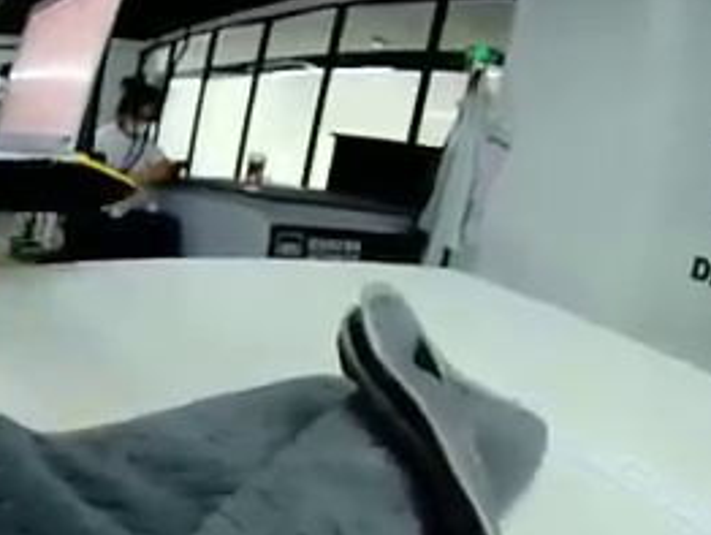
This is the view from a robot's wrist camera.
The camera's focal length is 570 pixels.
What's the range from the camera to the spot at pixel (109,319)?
0.457 meters
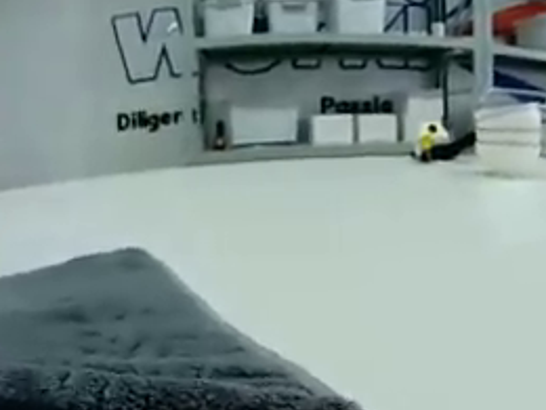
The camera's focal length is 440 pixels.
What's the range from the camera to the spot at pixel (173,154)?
2.707 meters
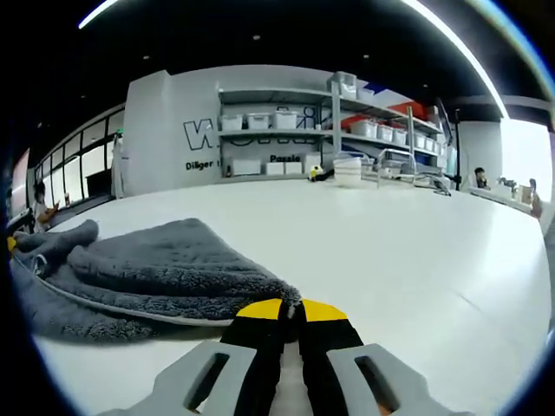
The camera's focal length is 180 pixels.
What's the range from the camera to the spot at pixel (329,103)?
2.346 meters
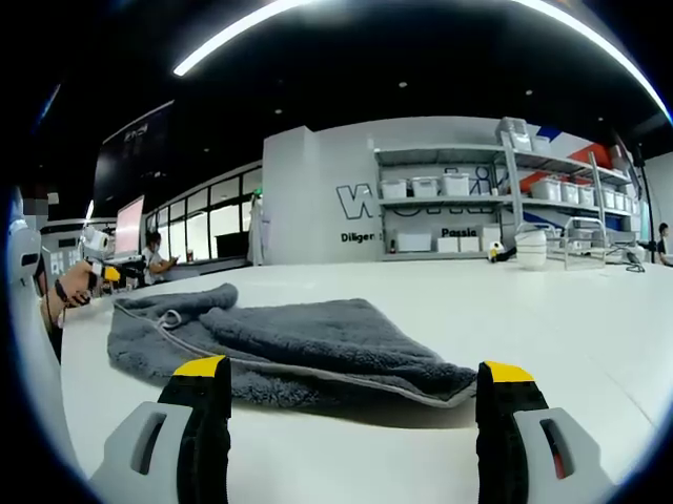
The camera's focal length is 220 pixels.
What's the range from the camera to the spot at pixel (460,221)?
2.454 meters
